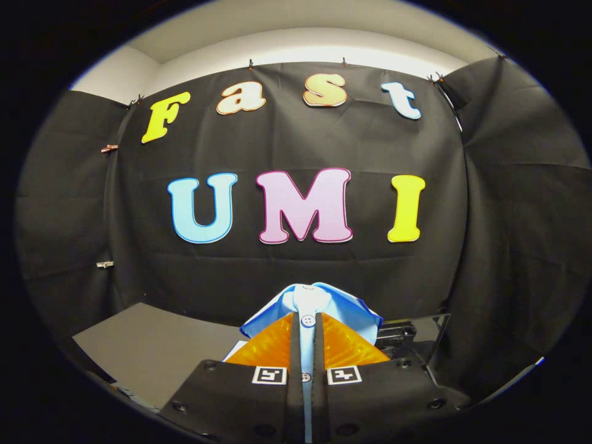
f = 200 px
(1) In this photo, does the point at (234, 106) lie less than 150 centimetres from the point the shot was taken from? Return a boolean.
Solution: true
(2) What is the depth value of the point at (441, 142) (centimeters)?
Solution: 72.6 centimetres
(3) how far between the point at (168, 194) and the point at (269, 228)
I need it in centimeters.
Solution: 50.6 centimetres
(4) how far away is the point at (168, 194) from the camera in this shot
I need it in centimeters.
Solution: 77.3 centimetres
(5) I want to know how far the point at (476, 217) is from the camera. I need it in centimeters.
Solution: 63.5 centimetres
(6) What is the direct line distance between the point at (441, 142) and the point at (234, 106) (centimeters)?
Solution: 100.1 centimetres
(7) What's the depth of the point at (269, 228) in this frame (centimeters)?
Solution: 77.1 centimetres
